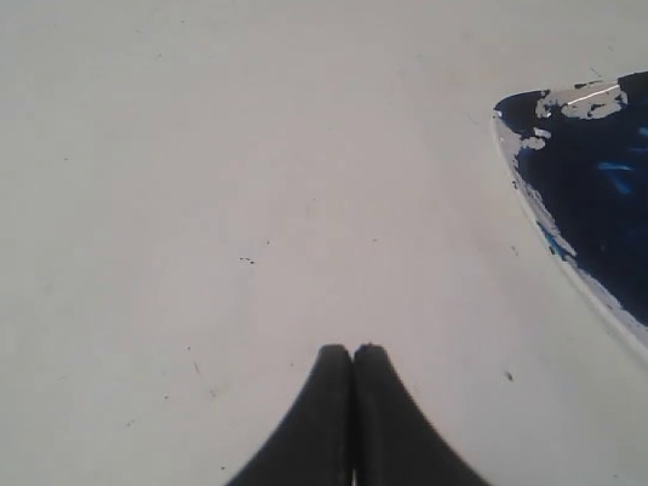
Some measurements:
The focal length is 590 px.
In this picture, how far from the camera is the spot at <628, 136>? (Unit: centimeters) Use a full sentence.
The depth of the spot at <628, 136> is 35.6 centimeters.
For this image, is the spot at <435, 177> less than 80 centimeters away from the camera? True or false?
True
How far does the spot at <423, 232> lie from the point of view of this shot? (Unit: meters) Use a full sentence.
The estimated depth of the spot at <423, 232> from the camera is 0.323 meters.
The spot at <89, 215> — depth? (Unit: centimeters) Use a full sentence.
The distance between the lens and the spot at <89, 215> is 35.7 centimeters.
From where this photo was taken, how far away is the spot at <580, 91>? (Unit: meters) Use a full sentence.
The range from the camera to the spot at <580, 91> is 0.373 meters.
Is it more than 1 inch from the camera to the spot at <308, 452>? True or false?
True
